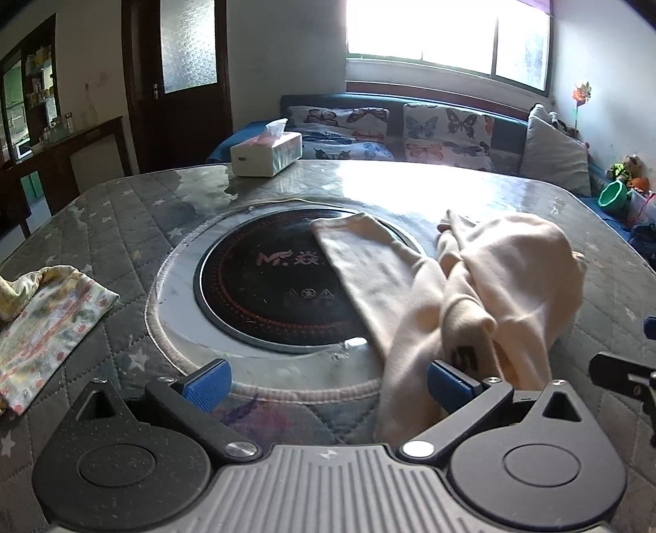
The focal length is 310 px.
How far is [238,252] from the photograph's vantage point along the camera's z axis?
318 millimetres

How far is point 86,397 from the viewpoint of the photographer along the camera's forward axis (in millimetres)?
66

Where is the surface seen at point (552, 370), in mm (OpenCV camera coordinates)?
(178, 66, 191)

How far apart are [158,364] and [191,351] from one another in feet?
0.092

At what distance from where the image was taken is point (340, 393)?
189 mm

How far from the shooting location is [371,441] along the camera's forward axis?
163 millimetres

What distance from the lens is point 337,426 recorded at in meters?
0.170

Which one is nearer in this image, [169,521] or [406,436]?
[169,521]

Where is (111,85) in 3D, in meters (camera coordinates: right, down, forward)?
(-1.706, -1.576, 1.480)

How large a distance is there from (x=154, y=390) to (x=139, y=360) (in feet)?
0.501

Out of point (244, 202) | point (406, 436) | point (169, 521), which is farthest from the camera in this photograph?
point (244, 202)

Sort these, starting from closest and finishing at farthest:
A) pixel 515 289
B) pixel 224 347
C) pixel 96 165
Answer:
pixel 515 289 < pixel 224 347 < pixel 96 165

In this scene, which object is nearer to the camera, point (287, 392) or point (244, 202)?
point (287, 392)

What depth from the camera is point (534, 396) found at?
0.079 m

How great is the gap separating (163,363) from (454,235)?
0.994ft

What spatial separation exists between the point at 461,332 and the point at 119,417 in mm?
145

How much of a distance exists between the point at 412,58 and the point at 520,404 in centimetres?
289.5

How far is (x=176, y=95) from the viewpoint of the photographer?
1.802 m

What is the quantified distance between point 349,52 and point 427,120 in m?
1.176

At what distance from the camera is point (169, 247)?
0.322 meters

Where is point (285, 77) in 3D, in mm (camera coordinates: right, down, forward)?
(-294, -1366, 1612)

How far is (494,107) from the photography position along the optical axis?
1876 mm

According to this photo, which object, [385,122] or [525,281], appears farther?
[385,122]
